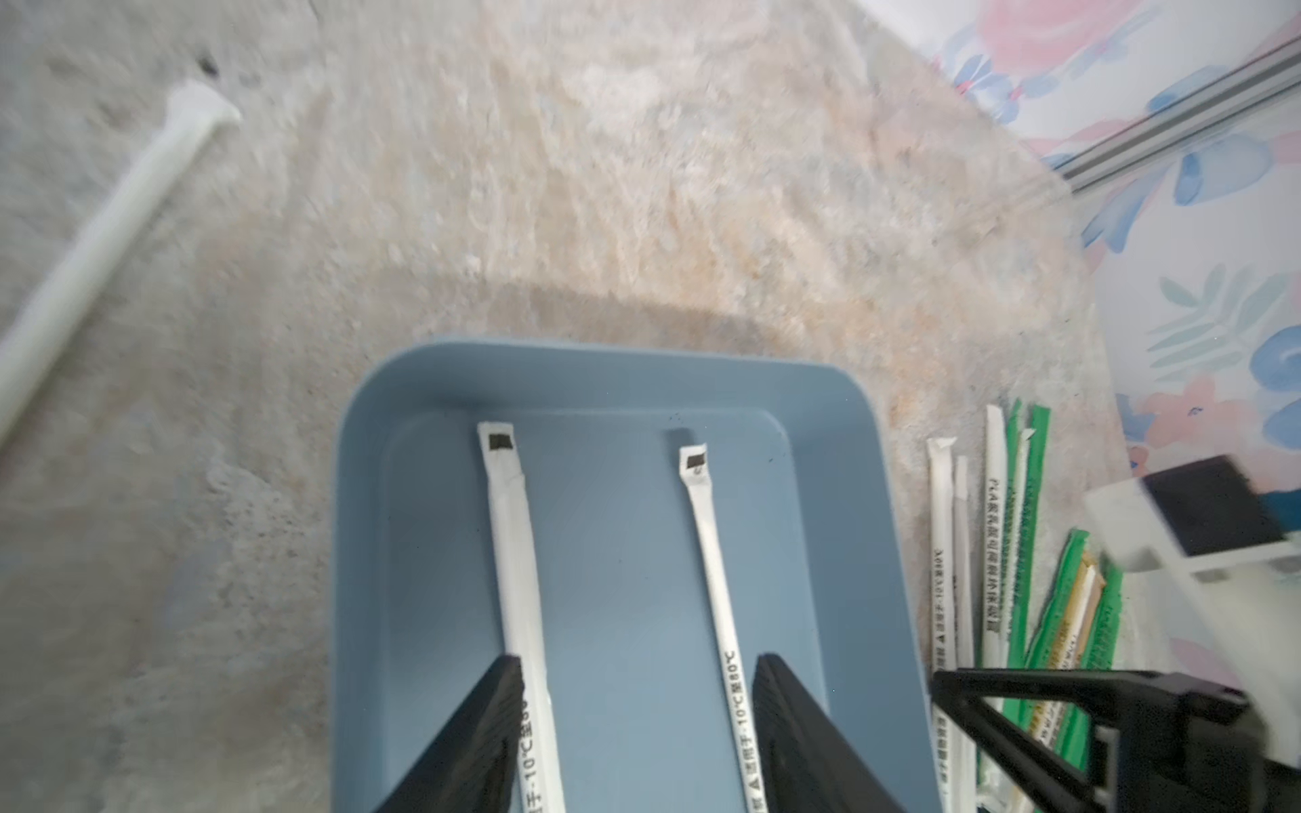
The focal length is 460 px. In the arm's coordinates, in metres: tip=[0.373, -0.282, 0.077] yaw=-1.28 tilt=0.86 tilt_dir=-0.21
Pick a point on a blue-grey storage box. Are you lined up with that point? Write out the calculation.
Blue-grey storage box: pixel (613, 548)
Going straight down, the gripper lands at: (559, 629)
Error right in the picture ≈ 0.017 m
Error up in the picture ≈ 0.022 m
Picture right, in the arm's axes = (cos(yaw), sin(yaw)) = (cos(-1.28), sin(-1.28)) = (0.287, -0.958)
Picture up, in the arm's axes = (-sin(yaw), cos(yaw)) = (0.958, 0.287)
Move = error right × picture right + error up × picture up = 0.017 × (0.287, -0.958) + 0.022 × (0.958, 0.287) = (0.026, -0.010) m
Goal = tip + move = (0.373, -0.282) + (0.026, -0.010) = (0.399, -0.292) m
Length of the move = √(0.026² + (-0.010)²) = 0.028 m
Lined up (within 0.02 m)? 0.028 ≥ 0.02, so no
